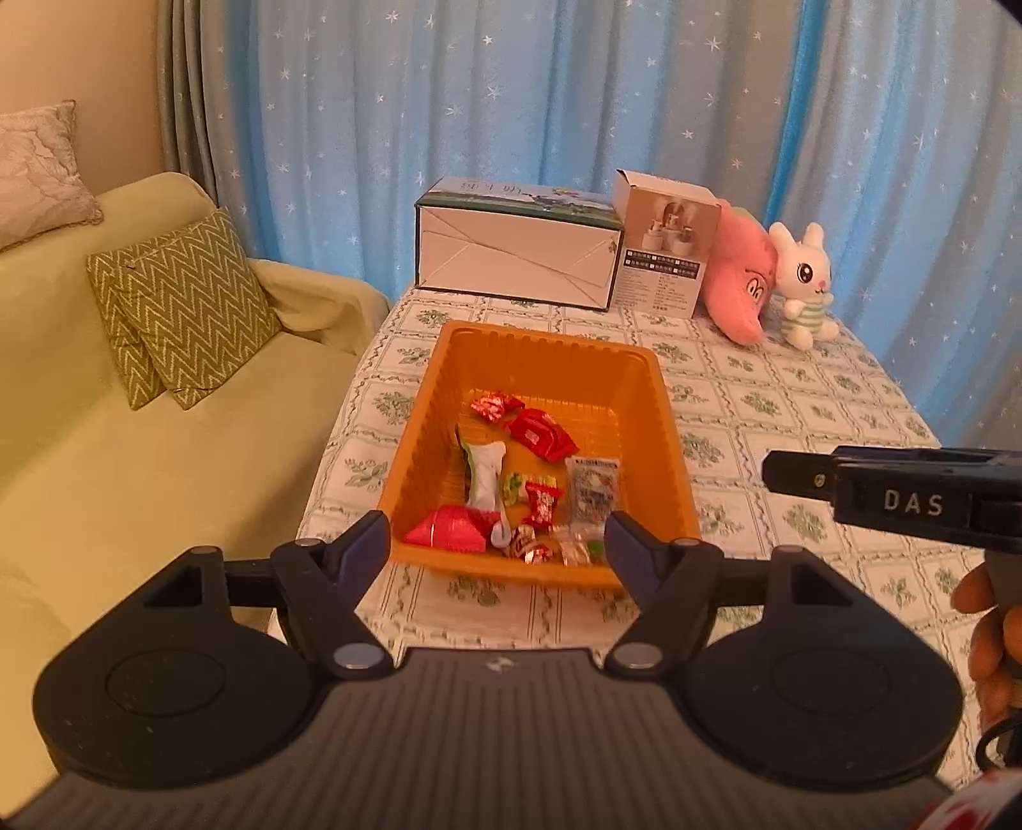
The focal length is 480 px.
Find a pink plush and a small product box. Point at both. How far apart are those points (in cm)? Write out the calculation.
Pink plush: at (739, 281), depth ≈ 61.9 cm
Small product box: at (541, 243), depth ≈ 60.1 cm
Difference across the image ≈ 29.8 cm
Depth difference = 61.9 - 60.1 = 1.8 cm
Distance = sqrt(difference across the image^2 + depth difference^2) = sqrt(29.8^2 + 1.8^2) = 29.9 cm
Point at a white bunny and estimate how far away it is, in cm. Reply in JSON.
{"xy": [803, 264], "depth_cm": 57.2}
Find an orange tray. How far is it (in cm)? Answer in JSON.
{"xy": [605, 393], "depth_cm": 48.1}
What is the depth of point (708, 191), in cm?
59.2
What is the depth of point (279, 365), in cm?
104.5
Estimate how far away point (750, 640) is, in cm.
5.8
